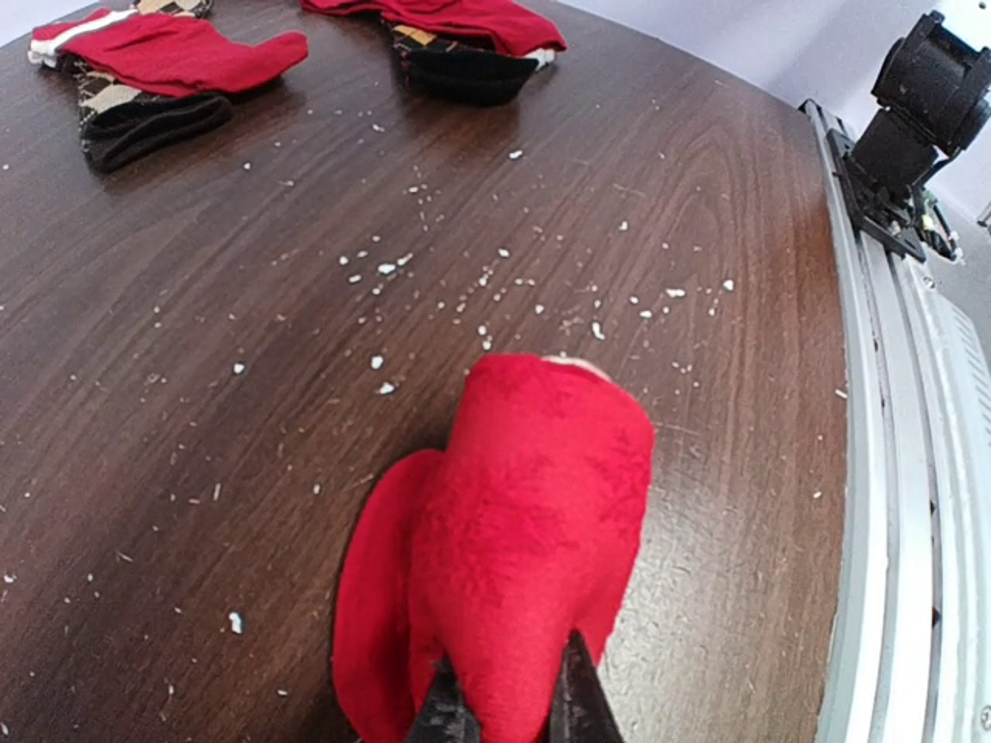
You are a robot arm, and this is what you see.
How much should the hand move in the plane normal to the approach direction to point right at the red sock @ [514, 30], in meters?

left: 0.002 m, then up: 0.178 m

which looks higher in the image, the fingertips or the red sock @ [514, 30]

the red sock @ [514, 30]

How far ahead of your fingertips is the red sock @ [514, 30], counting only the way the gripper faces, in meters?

0.295 m

